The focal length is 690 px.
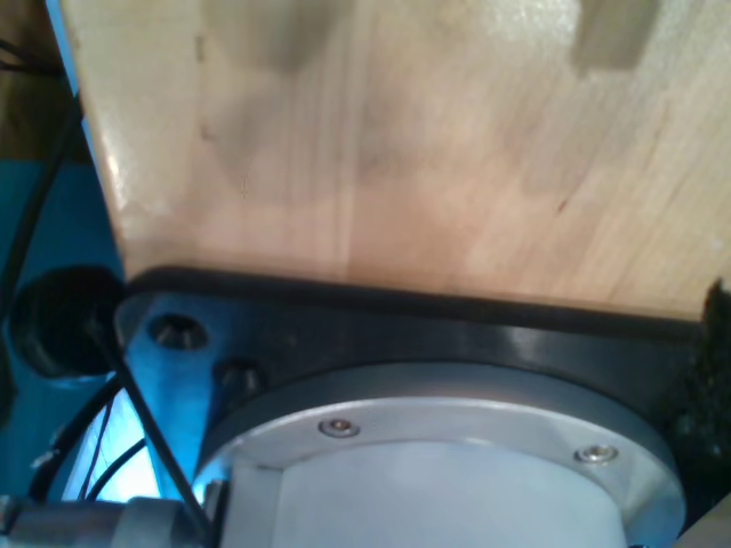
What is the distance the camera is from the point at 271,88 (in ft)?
0.332

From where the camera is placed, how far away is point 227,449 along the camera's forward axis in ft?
0.491

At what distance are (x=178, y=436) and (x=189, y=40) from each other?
99mm

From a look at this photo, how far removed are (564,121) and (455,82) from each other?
1.7cm

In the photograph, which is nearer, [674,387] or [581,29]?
[581,29]

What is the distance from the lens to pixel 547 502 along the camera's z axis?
0.453ft

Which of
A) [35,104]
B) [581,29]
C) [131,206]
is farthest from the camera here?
[35,104]

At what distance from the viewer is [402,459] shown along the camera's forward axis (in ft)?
0.456

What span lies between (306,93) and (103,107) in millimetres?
31

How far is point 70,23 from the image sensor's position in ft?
0.317

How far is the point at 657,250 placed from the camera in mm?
120

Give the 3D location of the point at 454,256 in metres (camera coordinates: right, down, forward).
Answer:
(0.016, -0.004, 0.124)

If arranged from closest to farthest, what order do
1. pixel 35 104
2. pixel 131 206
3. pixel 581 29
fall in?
pixel 581 29 < pixel 131 206 < pixel 35 104

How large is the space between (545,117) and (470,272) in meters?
0.034

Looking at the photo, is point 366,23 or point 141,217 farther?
point 141,217

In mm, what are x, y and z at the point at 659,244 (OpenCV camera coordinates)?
(50, -6, 119)

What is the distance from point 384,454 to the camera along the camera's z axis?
0.140 m

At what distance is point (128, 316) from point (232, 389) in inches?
1.10

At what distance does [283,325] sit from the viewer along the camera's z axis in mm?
133

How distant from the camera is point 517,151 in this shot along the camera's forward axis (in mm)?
106

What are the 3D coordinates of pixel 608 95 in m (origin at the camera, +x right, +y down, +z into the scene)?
(0.034, -0.026, 0.098)

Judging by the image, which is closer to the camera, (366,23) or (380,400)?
(366,23)
